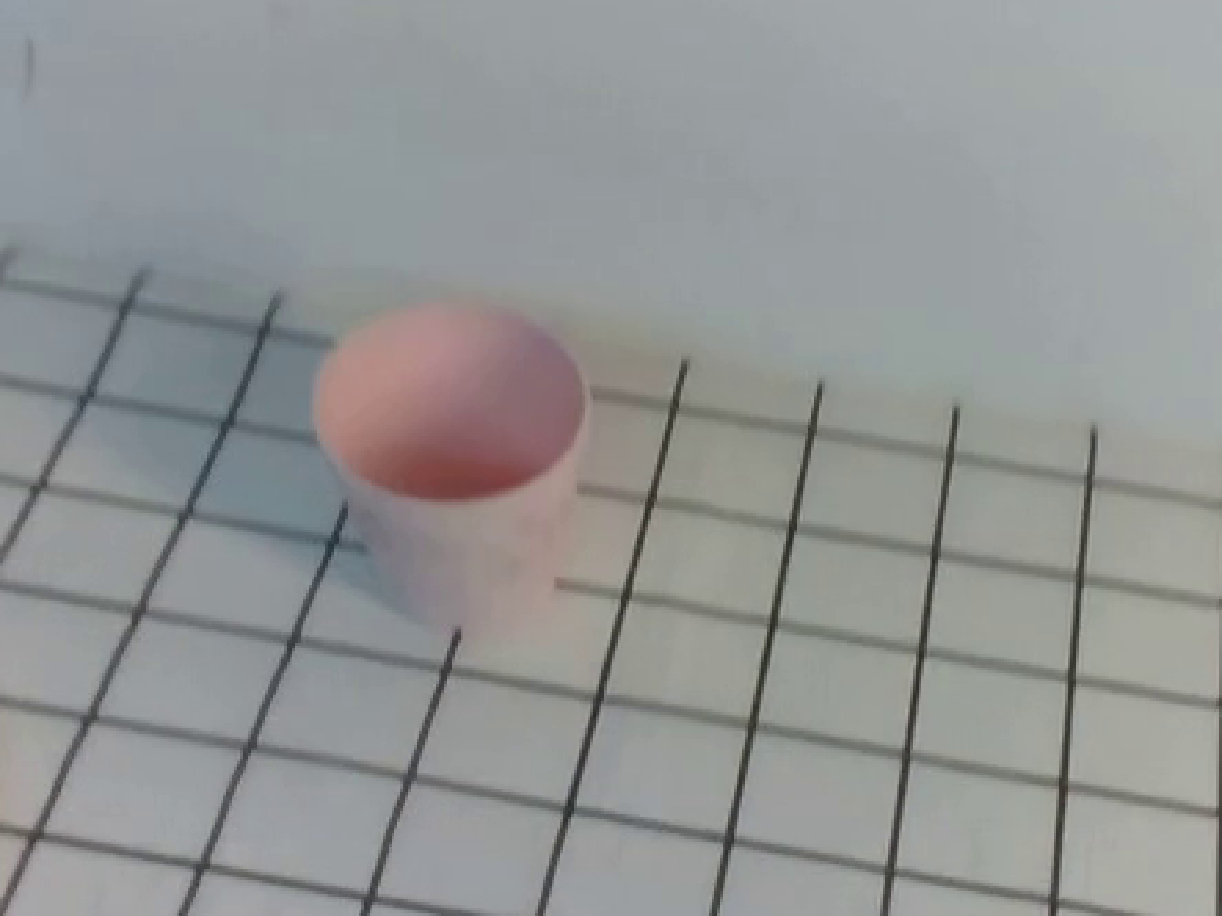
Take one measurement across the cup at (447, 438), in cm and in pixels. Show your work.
Actual span ≈ 9.5 cm
Endpoints: (421, 619), (466, 308)
Span in pixels = √((466 - 421)² + (619 - 308)²) = 314 px
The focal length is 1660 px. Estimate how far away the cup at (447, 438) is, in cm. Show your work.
Depth = focal length · actual span / span in pixels = 1660 · 9.5 / 314 = 50.2 cm
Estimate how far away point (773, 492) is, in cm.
54.8
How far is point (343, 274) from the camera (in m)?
0.58
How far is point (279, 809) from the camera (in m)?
0.48
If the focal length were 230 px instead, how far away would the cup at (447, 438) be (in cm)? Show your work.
Depth = focal length · actual span / span in pixels = 230 · 9.5 / 314 = 7.0 cm
